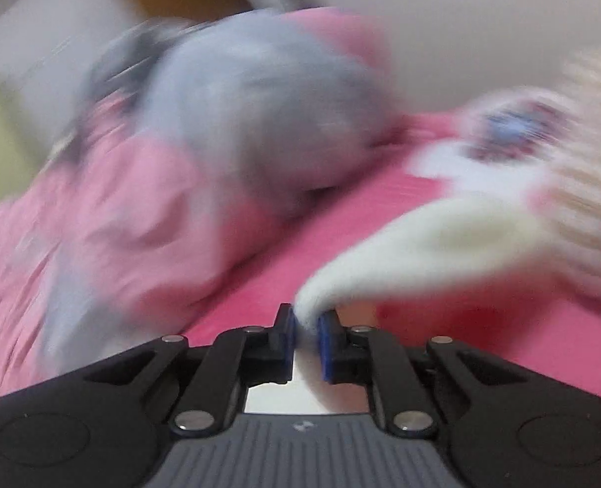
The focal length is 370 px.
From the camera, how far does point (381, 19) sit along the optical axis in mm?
1300

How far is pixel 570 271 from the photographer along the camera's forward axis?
143 mm

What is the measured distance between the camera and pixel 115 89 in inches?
21.28

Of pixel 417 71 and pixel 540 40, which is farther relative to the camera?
pixel 417 71

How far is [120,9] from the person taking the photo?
1867mm

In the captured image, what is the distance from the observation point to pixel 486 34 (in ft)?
3.116

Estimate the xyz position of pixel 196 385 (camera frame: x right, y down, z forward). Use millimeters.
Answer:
(-21, 29, 69)

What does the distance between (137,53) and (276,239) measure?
43.3 cm

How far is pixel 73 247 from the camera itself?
1.242 ft

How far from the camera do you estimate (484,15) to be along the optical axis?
2.950 ft

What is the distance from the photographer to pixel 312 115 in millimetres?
381

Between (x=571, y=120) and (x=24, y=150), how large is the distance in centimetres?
225.6

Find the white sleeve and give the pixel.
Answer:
(421, 243)

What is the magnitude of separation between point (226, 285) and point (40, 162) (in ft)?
6.579

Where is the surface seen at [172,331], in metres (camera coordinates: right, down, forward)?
(-0.139, 0.096, 0.381)

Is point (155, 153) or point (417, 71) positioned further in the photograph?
point (417, 71)

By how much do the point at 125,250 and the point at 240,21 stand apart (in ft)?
1.043

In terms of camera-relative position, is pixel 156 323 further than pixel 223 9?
No
